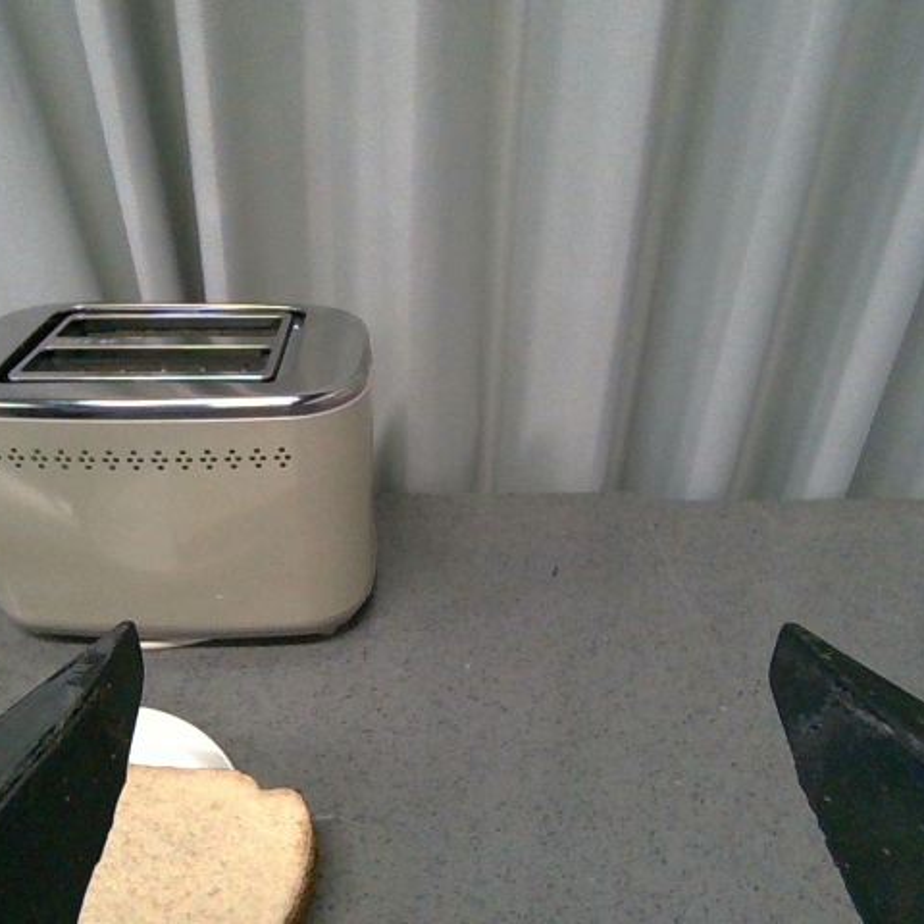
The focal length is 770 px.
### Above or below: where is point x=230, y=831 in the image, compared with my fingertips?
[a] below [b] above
a

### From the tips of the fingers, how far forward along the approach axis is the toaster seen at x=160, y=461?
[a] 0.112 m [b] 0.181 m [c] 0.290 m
c

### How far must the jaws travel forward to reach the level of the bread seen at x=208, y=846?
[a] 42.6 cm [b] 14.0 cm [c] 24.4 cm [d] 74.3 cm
b

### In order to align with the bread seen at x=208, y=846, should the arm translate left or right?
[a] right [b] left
b

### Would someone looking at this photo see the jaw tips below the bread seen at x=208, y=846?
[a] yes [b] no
b

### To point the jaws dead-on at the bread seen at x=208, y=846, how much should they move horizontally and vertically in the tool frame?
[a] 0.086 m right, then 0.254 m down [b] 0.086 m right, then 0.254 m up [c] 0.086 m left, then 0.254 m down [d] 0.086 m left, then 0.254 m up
c

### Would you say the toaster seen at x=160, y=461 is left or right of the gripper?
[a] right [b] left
b

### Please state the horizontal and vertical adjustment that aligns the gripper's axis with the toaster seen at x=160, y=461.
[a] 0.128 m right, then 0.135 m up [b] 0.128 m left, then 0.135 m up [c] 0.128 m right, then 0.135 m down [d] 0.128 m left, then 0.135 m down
d

